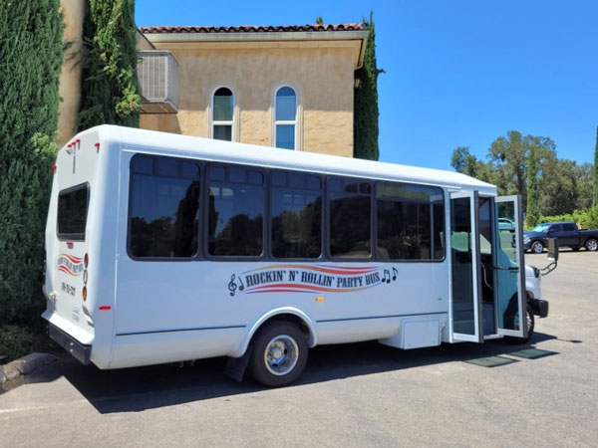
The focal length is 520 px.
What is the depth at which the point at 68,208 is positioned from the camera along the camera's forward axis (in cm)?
575

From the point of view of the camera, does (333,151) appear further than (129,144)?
Yes

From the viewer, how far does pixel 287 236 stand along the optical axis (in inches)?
233

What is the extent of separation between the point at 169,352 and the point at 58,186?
2.54m

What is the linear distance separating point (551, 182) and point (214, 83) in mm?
47730

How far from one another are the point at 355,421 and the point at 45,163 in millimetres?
5257

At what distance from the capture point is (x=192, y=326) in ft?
17.0

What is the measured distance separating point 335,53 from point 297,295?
889cm

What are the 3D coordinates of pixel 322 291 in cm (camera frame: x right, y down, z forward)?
(27, 78, 607)

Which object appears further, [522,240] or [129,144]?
[522,240]

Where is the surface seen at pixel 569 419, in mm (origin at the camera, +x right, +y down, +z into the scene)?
(2574, 1863, 4957)

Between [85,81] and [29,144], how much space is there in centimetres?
213

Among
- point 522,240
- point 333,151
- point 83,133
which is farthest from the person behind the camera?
point 333,151

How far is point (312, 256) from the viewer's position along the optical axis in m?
6.08

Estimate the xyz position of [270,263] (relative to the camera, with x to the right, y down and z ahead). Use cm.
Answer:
(-31, 43, 574)

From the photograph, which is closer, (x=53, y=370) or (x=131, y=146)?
(x=131, y=146)

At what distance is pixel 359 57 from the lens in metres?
14.1

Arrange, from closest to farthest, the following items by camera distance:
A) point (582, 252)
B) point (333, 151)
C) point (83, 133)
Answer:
point (83, 133), point (333, 151), point (582, 252)

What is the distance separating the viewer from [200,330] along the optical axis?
17.2 feet

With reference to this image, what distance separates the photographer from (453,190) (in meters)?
7.40

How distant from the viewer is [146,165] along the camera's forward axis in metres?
5.07

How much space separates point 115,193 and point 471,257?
487 centimetres

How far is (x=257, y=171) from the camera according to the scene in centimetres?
573
